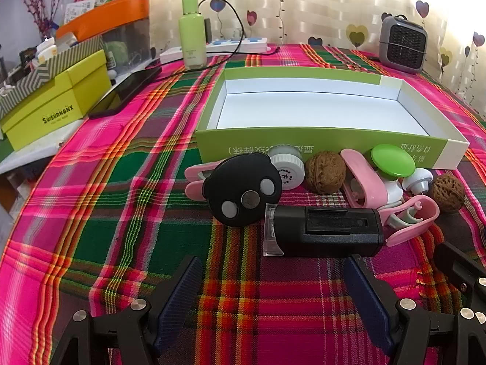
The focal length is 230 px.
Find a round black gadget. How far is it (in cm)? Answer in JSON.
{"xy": [242, 194], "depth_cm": 12.6}
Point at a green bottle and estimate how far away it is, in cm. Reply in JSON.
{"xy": [192, 32], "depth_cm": 30.1}
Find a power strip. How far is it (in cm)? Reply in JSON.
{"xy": [233, 47], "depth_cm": 40.1}
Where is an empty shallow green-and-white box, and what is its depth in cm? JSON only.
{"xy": [328, 141], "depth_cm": 14.9}
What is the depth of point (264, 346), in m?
0.091
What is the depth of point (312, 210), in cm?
11.7
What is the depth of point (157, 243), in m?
0.127
